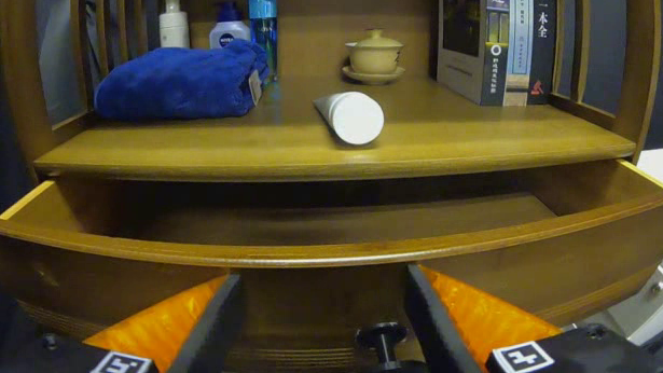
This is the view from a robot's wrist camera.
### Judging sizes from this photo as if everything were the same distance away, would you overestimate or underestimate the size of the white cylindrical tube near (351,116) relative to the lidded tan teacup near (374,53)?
overestimate

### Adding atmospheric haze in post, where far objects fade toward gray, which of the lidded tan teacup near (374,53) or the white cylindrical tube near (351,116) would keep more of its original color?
the white cylindrical tube

